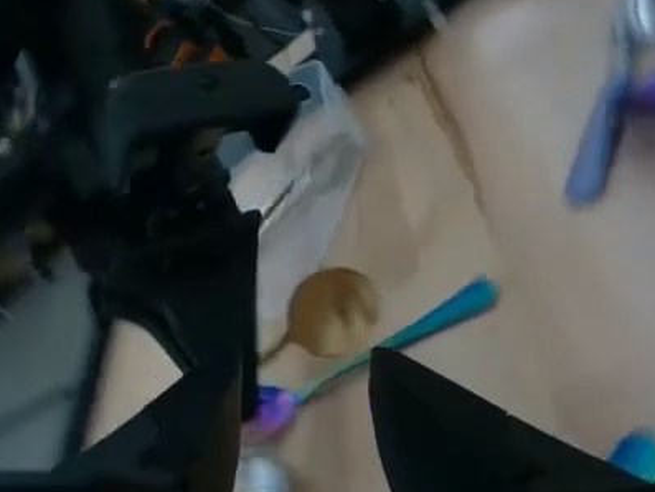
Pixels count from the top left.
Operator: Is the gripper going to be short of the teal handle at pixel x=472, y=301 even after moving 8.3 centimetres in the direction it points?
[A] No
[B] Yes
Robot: [B]
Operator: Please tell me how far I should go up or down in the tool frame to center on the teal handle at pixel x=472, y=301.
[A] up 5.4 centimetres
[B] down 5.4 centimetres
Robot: [B]
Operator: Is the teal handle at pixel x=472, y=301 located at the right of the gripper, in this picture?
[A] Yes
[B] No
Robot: [A]
